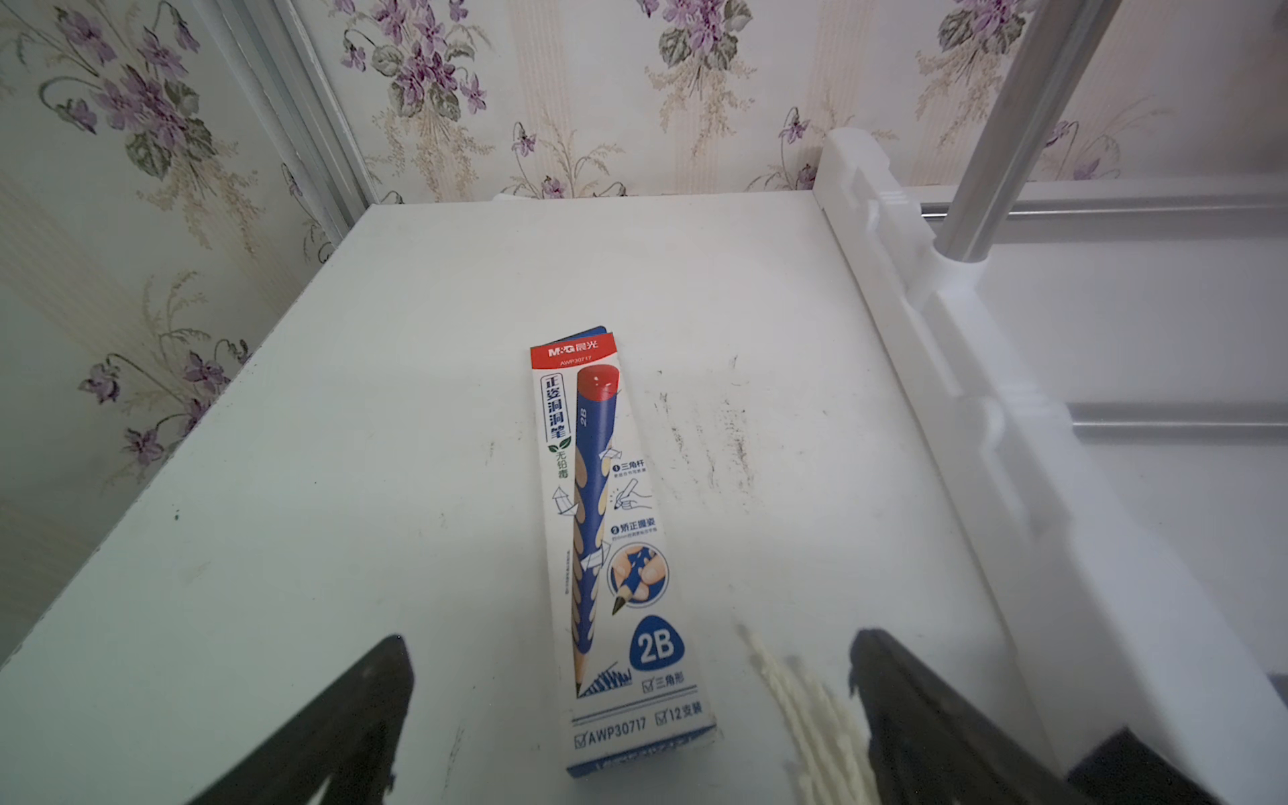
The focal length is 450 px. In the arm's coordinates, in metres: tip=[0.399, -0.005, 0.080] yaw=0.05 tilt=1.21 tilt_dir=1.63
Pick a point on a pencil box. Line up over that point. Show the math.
Pencil box: pixel (632, 691)
Going straight down, the gripper lands at: (643, 713)
Gap right in the image: about -0.004 m
Gap up in the image: about 0.005 m
Image right, in the arm's axes = (cos(yaw), sin(yaw)) = (cos(0.05), sin(0.05)) = (0.999, 0.050)
Image up, in the arm's axes = (-sin(yaw), cos(yaw)) = (-0.050, 0.999)
Move = gap right * image right + gap up * image up = -0.004 * (0.999, 0.050) + 0.005 * (-0.050, 0.999) = (-0.004, 0.005) m
Target = tip + move = (0.399, -0.005) + (-0.004, 0.005) = (0.395, 0.000) m
Distance to move = sqrt((-0.004)^2 + 0.005^2) = 0.006 m
Lined up to begin with (within 0.02 m)? 0.006 < 0.02, so yes
